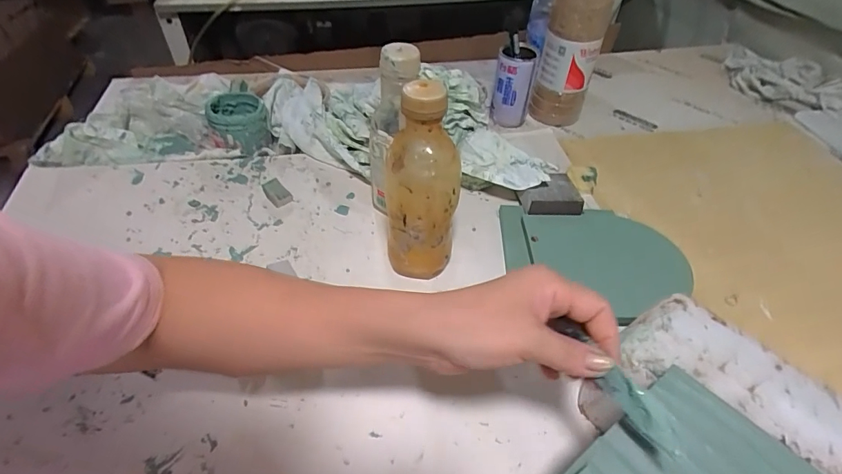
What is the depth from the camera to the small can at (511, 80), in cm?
72.2
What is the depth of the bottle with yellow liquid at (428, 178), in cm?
42.6
